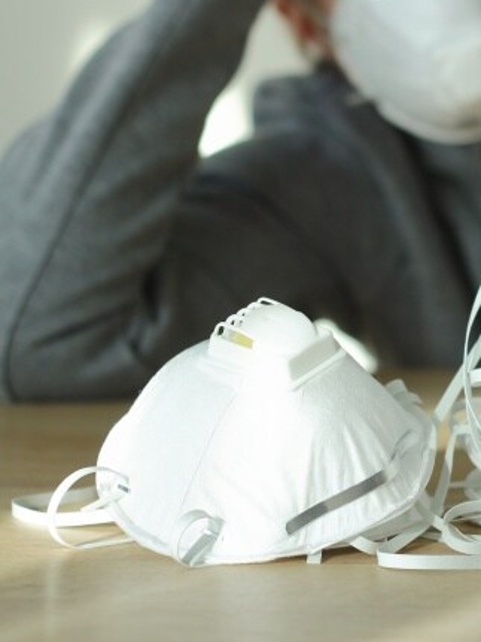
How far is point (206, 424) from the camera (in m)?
0.808
